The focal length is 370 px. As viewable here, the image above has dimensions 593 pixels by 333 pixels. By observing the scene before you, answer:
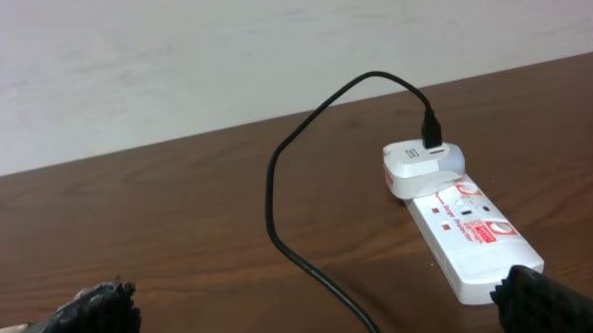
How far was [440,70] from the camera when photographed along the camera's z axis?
587 millimetres

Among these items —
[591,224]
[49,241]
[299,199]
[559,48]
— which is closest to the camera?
[591,224]

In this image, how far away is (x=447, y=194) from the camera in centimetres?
32.4

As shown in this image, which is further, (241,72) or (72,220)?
(241,72)

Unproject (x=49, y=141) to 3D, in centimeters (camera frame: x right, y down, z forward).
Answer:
(-40.1, -4.0, 60.8)

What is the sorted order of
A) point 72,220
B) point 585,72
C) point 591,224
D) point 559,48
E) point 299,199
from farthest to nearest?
point 559,48
point 585,72
point 72,220
point 299,199
point 591,224

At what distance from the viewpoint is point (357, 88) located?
597mm

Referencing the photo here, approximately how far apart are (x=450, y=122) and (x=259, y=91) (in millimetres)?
286

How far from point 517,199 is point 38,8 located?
63.5cm

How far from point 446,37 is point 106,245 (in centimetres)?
54.4

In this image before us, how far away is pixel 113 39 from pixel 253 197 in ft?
1.054

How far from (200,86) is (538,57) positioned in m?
0.541

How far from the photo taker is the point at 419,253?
309mm

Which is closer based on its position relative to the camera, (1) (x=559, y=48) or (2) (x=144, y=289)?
(2) (x=144, y=289)

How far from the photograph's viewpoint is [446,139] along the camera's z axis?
1.497 ft

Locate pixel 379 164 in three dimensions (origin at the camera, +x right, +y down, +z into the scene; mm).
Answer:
(98, -2, 435)

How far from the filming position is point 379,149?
0.466 m

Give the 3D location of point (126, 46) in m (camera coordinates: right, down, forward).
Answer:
(-0.246, -0.174, 0.542)

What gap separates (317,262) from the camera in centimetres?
32.4

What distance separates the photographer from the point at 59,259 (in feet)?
1.330

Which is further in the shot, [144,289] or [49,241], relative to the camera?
[49,241]

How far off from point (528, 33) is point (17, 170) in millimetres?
860

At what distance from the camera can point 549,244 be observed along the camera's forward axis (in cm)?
29.0
